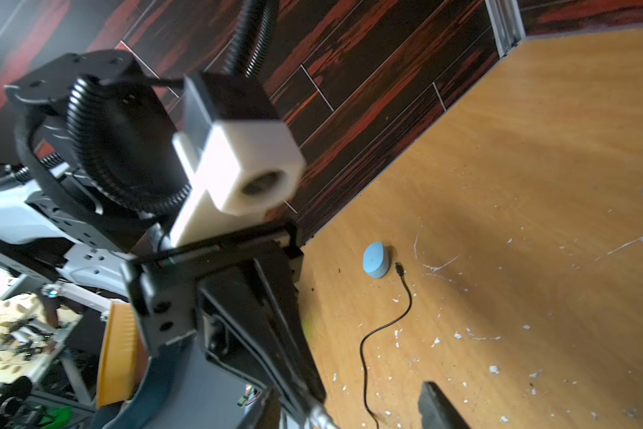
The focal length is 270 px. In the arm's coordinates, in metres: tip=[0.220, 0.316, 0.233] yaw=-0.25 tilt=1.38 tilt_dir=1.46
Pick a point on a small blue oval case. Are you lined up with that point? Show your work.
Small blue oval case: at (377, 255)
Going straight down, the gripper lands: below the picture
Error right in the picture ≈ -0.077 m
Error up in the picture ≈ 0.290 m
Picture right, in the arm's axes = (cos(yaw), sin(yaw)) = (cos(-0.25), sin(-0.25)) = (0.969, -0.247)
Picture up, in the arm's axes = (-sin(yaw), cos(yaw)) = (0.247, 0.969)
Move = error right · picture right + error up · picture up = -0.077 · (0.969, -0.247) + 0.290 · (0.247, 0.969) = (-0.003, 0.300) m
Target = tip + move = (0.220, 0.316) + (-0.003, 0.300) = (0.217, 0.616) m
Length of the move = √((-0.003)² + 0.300²) = 0.300 m
Lined up (within 0.02 m)? 0.300 ≥ 0.02, so no
